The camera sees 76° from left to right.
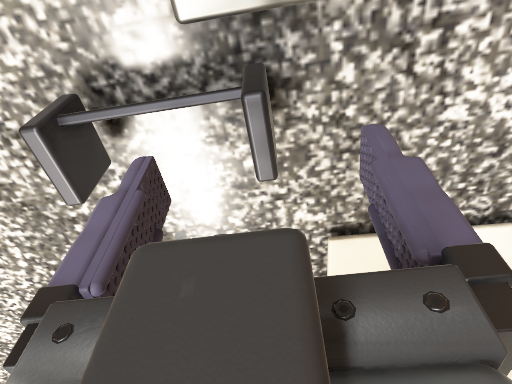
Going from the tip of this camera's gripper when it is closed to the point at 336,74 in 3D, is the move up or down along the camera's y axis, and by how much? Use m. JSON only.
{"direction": "up", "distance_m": 0.059}

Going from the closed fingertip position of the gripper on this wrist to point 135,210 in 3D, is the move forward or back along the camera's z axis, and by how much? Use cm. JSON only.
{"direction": "back", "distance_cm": 3.3}

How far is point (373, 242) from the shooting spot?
26.8cm

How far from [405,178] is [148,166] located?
0.105 meters

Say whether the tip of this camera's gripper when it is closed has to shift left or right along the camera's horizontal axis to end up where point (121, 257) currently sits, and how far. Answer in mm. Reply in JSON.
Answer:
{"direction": "left", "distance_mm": 48}

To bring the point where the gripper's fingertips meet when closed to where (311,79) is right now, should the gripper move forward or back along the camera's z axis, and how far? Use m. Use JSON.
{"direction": "forward", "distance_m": 0.044}

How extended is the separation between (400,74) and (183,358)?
207mm

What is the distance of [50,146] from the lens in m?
0.164

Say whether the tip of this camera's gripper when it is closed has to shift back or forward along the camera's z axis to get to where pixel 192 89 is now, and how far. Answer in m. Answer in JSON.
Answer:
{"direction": "forward", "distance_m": 0.049}

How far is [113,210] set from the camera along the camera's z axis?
12.2 centimetres

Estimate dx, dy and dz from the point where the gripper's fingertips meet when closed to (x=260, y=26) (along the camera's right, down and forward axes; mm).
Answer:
(1, -80, 27)

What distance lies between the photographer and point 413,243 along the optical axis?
0.296 feet

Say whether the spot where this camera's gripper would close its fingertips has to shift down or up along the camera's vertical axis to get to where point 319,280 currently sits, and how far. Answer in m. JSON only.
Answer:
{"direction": "down", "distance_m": 0.032}

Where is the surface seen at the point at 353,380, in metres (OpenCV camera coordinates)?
(0.016, 0.032, 0.056)

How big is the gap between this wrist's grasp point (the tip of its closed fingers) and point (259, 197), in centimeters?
10.2

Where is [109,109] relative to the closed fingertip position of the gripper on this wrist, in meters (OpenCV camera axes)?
(-0.076, -0.030, 0.010)

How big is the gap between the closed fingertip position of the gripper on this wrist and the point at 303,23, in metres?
0.089

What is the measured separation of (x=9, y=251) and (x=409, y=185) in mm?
340

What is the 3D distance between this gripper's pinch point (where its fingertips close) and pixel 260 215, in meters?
0.117

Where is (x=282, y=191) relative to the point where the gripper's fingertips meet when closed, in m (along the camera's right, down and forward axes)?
(0.019, 0.012, 0.097)
